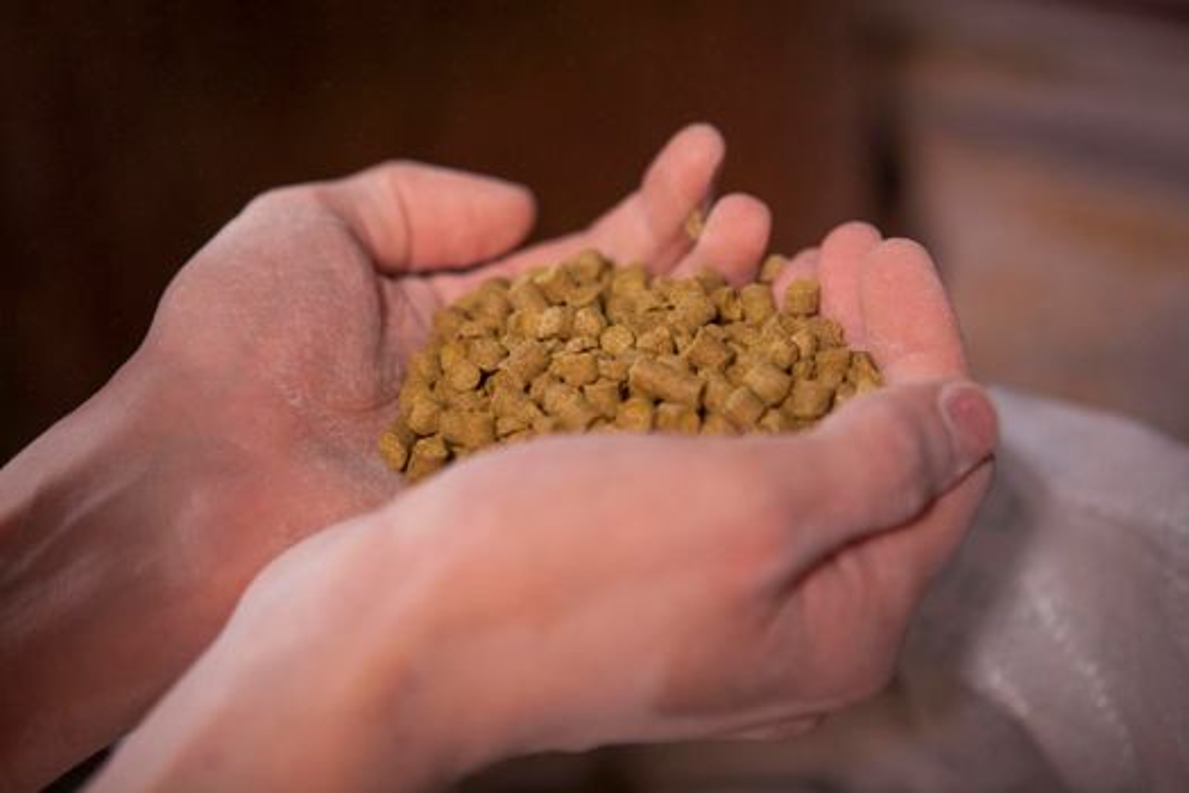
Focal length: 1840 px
Tell me how far into the scene the pile of hop pellet sits, measured from the camera.
=> About 37.5 cm.
What's the range from the camera to the spot at pixel (873,662)?
=> About 33.8 cm.
I'm trying to figure out if the spot at pixel (98,159) or the spot at pixel (415,549) is closer to the camera. Which?
=> The spot at pixel (415,549).
Checking: how far is the pile of hop pellet near (621,361) from the spot at pixel (705,578)?
=> About 7.9 cm.
how far is it the spot at pixel (98,159) to the spot at pixel (873,662)
=> About 20.6 cm.
Depth estimate for the spot at pixel (705,578), please.
=> About 30.7 cm.
